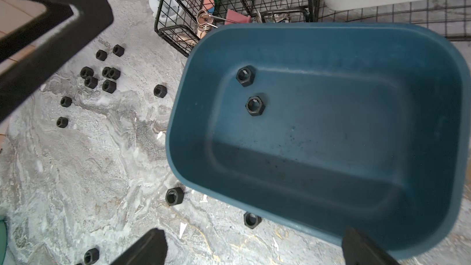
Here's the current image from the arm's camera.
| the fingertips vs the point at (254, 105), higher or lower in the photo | lower |
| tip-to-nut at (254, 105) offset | 0.2 inches left, then 0.0 inches up, then 6.8 inches forward |
